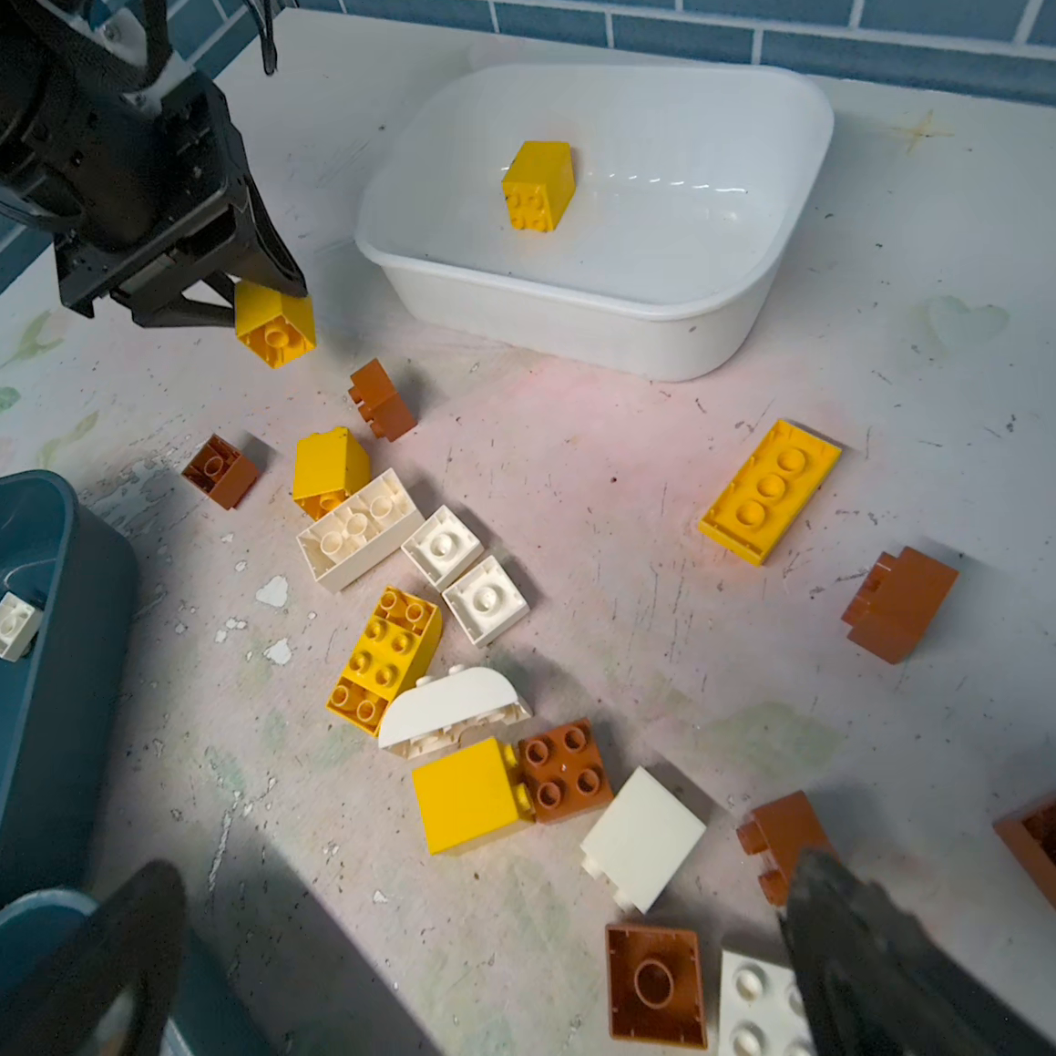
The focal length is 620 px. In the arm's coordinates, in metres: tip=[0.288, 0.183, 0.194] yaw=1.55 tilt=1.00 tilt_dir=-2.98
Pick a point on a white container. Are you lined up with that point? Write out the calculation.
White container: pixel (742, 147)
Spot straight below the gripper: (592, 895)
Error right in the image: about 0.125 m
Error up in the image: about 0.353 m
Image right, in the arm's axes = (cos(yaw), sin(yaw)) = (cos(1.55), sin(1.55)) = (0.021, 1.000)
Image up, in the arm's axes = (-sin(yaw), cos(yaw)) = (-1.000, 0.021)
Move = error right * image right + error up * image up = 0.125 * (0.021, 1.000) + 0.353 * (-1.000, 0.021) = (-0.350, 0.132) m
New position = tip + move = (0.288, 0.183) + (-0.350, 0.132) = (-0.062, 0.315) m
Distance to move = sqrt((-0.350)^2 + 0.132^2) = 0.374 m
Lined up (within 0.02 m)? 0.374 >= 0.02, so no
